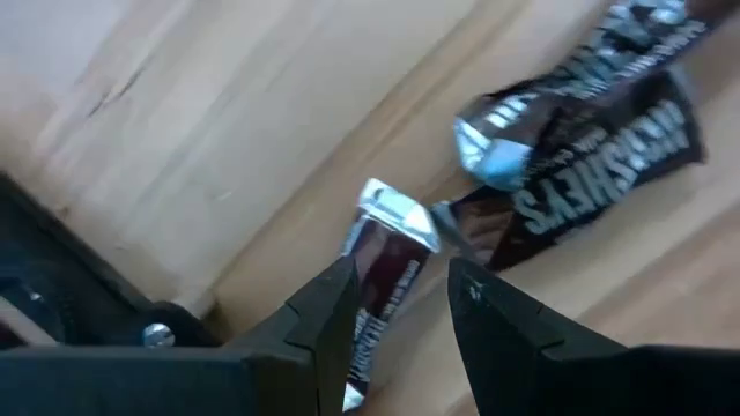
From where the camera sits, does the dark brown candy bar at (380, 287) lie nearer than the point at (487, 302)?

No.

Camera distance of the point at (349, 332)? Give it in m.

Approximately 0.089 metres.

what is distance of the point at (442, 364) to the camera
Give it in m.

Approximately 0.137 metres.

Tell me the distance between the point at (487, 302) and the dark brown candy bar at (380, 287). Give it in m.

Approximately 0.041 metres.

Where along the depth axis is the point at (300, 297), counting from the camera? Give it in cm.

Approximately 7.7 centimetres.

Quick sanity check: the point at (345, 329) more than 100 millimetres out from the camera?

No.

